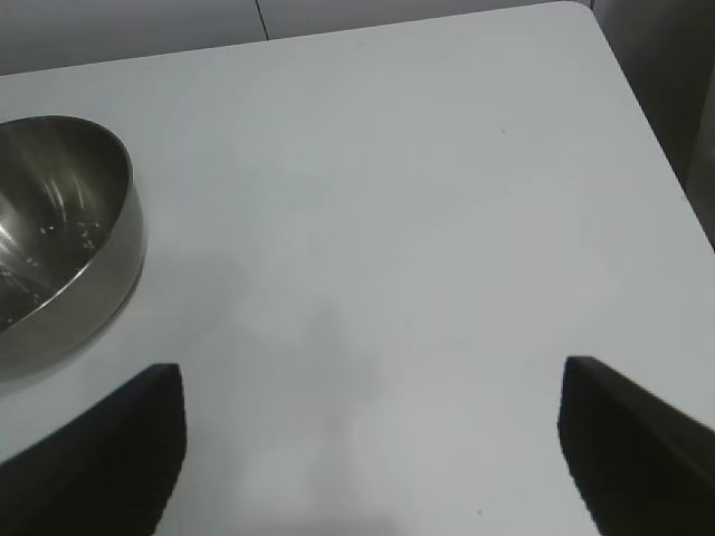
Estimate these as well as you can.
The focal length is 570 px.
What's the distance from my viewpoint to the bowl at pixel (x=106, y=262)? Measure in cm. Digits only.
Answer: 37.1
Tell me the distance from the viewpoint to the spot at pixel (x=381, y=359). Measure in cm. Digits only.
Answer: 37.7
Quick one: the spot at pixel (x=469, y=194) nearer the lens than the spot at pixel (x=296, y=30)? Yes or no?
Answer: yes
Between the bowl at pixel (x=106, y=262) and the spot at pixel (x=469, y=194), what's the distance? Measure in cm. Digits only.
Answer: 27.0
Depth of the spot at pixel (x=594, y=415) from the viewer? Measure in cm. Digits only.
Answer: 10.6
